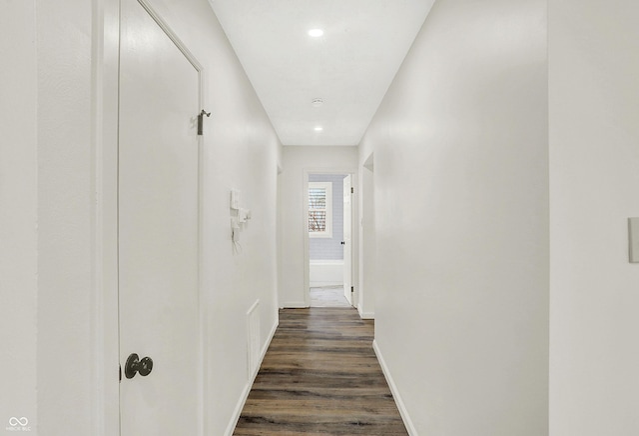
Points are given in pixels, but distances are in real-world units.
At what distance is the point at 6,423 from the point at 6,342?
0.15m

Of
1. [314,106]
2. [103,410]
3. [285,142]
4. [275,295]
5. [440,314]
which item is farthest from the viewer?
[285,142]

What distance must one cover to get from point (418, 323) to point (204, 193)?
1380mm

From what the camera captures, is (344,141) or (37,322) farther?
(344,141)

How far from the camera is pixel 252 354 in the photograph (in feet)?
8.27

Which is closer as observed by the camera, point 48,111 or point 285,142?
point 48,111

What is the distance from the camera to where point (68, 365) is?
0.68 meters

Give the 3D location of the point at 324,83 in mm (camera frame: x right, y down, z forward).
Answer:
(46, -1115, 2627)

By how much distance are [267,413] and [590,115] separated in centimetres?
238

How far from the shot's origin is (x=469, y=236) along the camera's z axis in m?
1.21

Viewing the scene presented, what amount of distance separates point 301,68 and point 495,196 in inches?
72.2

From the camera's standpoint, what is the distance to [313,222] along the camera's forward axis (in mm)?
7160

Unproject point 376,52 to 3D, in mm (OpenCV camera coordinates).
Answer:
(386, -1112, 2129)

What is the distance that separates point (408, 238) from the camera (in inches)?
79.4

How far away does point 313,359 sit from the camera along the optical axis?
9.98 feet

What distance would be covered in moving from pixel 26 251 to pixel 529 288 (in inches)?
45.8

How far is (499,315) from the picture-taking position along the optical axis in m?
1.01

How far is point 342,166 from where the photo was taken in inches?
190

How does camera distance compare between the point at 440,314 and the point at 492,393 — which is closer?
the point at 492,393

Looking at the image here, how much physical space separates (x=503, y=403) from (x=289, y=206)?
4001 millimetres

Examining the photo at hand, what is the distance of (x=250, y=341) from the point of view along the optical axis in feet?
8.02

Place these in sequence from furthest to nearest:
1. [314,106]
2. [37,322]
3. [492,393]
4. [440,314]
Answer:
1. [314,106]
2. [440,314]
3. [492,393]
4. [37,322]

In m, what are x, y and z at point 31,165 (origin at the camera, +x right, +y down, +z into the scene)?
(-0.55, -0.10, 0.60)
